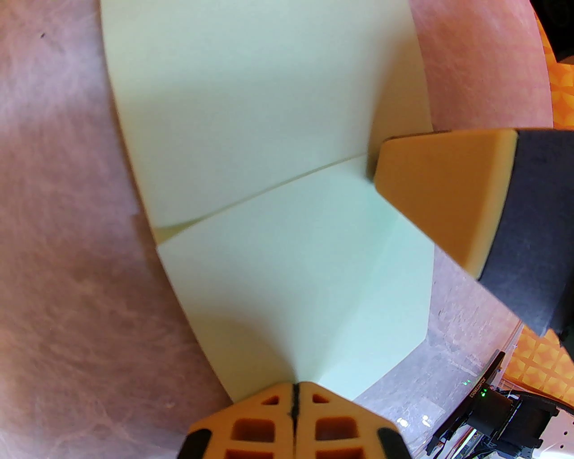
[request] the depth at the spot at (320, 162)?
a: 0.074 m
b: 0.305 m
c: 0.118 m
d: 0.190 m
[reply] a
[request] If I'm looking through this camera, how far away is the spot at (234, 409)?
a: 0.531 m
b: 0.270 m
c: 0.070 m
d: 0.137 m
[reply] c
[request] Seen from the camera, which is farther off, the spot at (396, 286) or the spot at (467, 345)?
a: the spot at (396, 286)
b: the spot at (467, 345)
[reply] b
